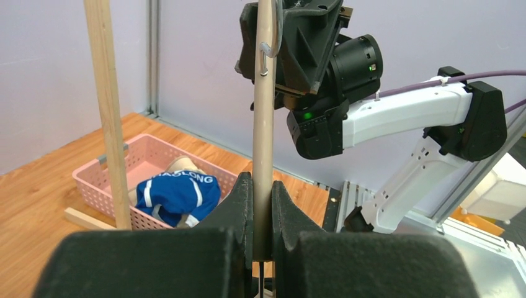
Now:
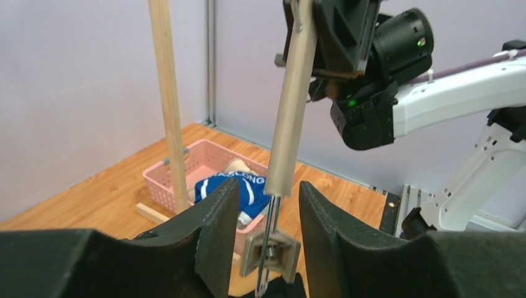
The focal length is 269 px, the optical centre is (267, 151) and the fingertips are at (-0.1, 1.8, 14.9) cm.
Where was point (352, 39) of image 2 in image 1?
[312, 61]
